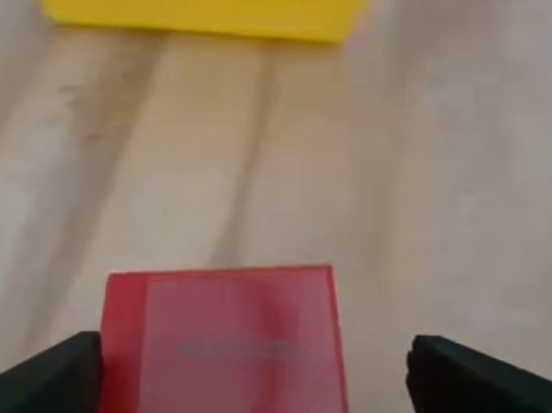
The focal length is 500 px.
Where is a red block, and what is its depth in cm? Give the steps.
Location: (224, 364)
Endpoints: (103, 374), (344, 366)
Apparent size = √((344 − 103)² + (374 − 366)²) = 241 px
Physical size ≈ 5.0 cm
Depth = focal length × physical size / apparent size = 500 × 5.0 / 241 = 10.4 cm
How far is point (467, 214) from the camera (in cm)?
15.8
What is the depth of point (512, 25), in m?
0.21
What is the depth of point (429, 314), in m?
0.14
